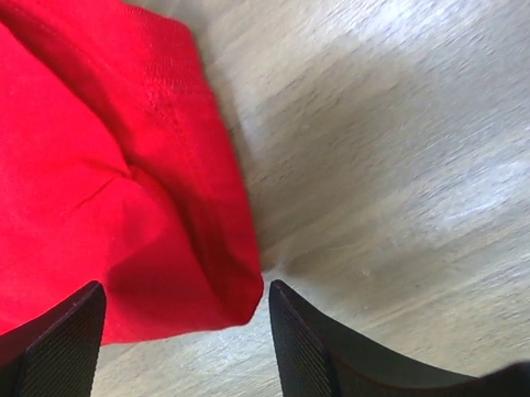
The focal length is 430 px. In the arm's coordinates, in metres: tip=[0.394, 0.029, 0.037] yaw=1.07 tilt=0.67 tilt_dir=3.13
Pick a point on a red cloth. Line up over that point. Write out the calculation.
Red cloth: at (41, 152)
Spot straight below the gripper: (190, 284)
Offset right in the picture ≈ -0.062 m
Offset up in the picture ≈ 0.045 m
Picture right, in the arm's axes = (cos(yaw), sin(yaw)) = (cos(1.07), sin(1.07)) = (0.480, 0.877)
Picture up, in the arm's axes = (-sin(yaw), cos(yaw)) = (-0.877, 0.480)
Move = offset right × picture right + offset up × picture up = -0.062 × (0.480, 0.877) + 0.045 × (-0.877, 0.480) = (-0.069, -0.033) m
Goal = tip + move = (0.394, 0.029) + (-0.069, -0.033) = (0.325, -0.004) m
Length of the move = √((-0.069)² + (-0.033)²) = 0.076 m
Lined up before moving (within 0.02 m)? 0.076 ≥ 0.02, so no
